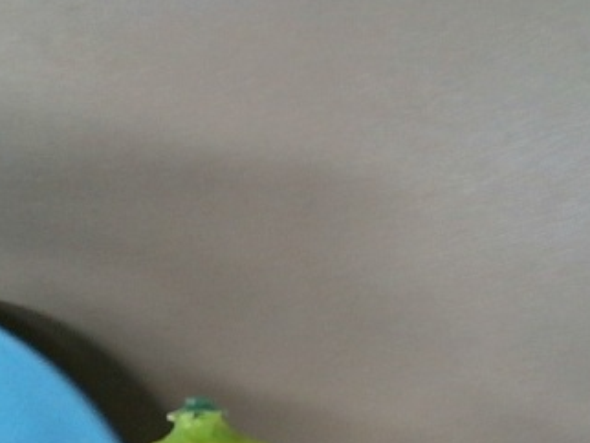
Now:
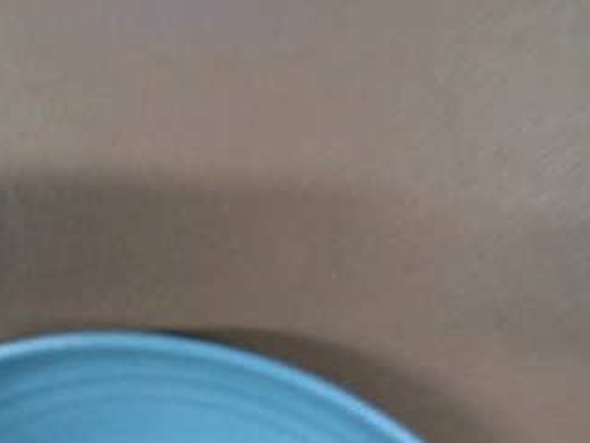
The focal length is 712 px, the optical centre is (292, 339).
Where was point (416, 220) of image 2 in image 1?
[118, 248]
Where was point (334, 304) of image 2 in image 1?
[61, 294]
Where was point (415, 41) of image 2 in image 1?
[128, 133]
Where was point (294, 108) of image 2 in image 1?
[47, 162]
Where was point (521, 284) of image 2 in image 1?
[182, 302]
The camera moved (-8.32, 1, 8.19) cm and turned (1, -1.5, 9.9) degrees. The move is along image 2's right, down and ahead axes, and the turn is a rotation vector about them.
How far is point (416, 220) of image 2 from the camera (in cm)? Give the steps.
Match in image 1: (118, 248)
Lens distortion: small
With the camera's turn undone = (118, 248) rotated by (-1, 1.5, -9.9) degrees = (126, 290)
Disparity in x = 126 - 416 = -290 px
Pixels from centre = 126 - 292 = -166 px
Depth = (focal length * move right - pixels from centre * move ahead) / disparity = (712 * (-8.32) - (-166) * 8.19) / (-290) = (-5923.84 - (-1359.54)) / (-290) = -4564.3 / (-290) = 15.7 cm
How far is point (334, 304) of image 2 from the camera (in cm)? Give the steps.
Match in image 1: (61, 294)
Lens distortion: small
With the camera's turn undone = (61, 294) rotated by (-1, 1.5, -9.9) degrees = (78, 345)
Disparity in x = 78 - 334 = -256 px
Pixels from centre = 78 - 292 = -214 px
Depth = (focal length * move right - pixels from centre * move ahead) / disparity = (712 * (-8.32) - (-214) * 8.19) / (-256) = (-5923.84 - (-1752.66)) / (-256) = -4171.18 / (-256) = 16.3 cm
